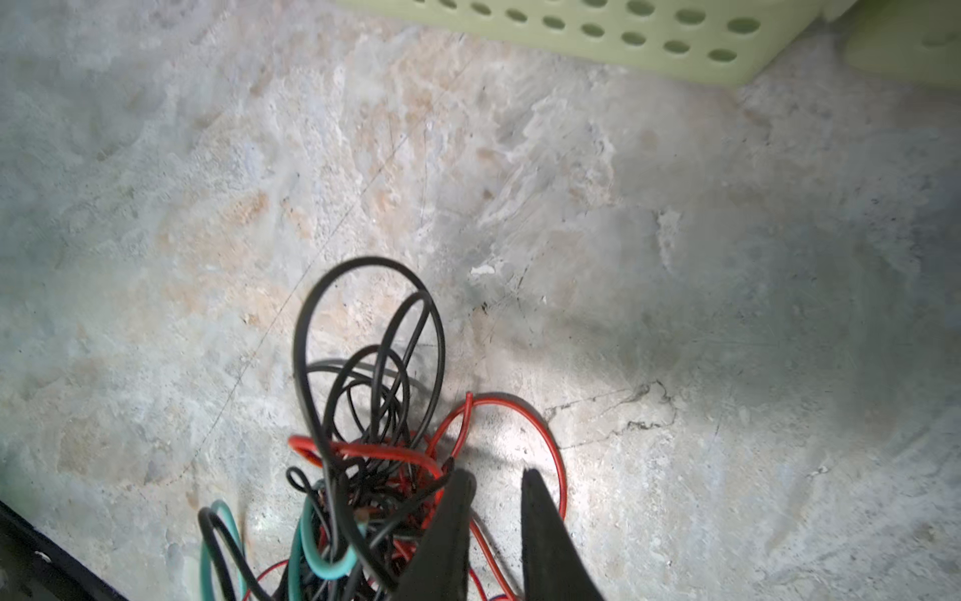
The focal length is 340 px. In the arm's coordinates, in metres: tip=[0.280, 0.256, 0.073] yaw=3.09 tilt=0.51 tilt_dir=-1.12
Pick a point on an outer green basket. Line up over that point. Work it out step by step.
Outer green basket: pixel (702, 40)
Spot straight below the gripper: (525, 410)
Gap right in the picture ≈ 0.062 m
Gap up in the picture ≈ 0.126 m
Picture right, in the arm's axes = (cos(yaw), sin(yaw)) = (cos(3.09), sin(3.09)) = (-0.999, 0.052)
Picture up, in the arm's axes = (-sin(yaw), cos(yaw)) = (-0.052, -0.999)
Move = gap right × picture right + gap up × picture up = 0.062 × (-0.999, 0.052) + 0.126 × (-0.052, -0.999) = (-0.068, -0.123) m
New position = tip + move = (0.280, 0.256) + (-0.068, -0.123) = (0.212, 0.133) m
Length of the move = √((-0.068)² + (-0.123)²) = 0.141 m
Lined up already (within 0.02 m)? 0.141 ≥ 0.02, so no
